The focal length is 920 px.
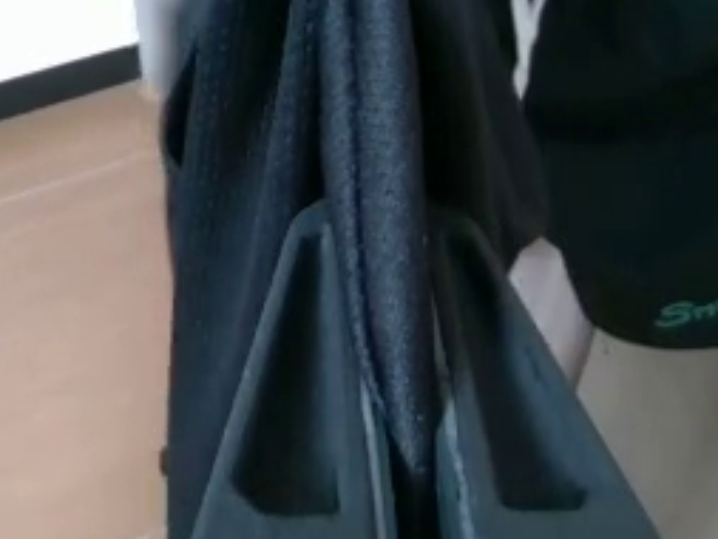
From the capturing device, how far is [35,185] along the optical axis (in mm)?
1795

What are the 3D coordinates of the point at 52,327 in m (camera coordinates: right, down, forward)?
(-0.533, 0.100, 1.541)

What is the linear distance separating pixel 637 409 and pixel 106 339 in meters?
0.897

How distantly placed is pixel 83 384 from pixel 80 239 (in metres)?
0.353

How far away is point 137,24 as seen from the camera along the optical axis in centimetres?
187.7

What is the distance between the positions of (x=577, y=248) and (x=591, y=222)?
0.085 ft

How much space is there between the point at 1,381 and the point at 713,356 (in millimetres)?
1079

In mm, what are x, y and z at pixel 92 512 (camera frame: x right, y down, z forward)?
(-391, 352, 1300)

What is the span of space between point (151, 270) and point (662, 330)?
3.583 feet

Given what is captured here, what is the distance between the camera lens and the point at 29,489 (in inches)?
51.83

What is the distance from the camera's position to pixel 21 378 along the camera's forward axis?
1456 millimetres

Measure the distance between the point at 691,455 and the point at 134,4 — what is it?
4.578 ft

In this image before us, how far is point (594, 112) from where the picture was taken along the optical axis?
652mm

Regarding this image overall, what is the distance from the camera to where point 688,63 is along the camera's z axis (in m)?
0.614

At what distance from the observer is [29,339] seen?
4.990 ft

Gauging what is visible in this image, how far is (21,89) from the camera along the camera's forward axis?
1.851 metres

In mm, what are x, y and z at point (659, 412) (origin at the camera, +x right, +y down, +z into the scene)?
(331, 159, 1030)

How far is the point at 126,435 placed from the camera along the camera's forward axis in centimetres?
139.8
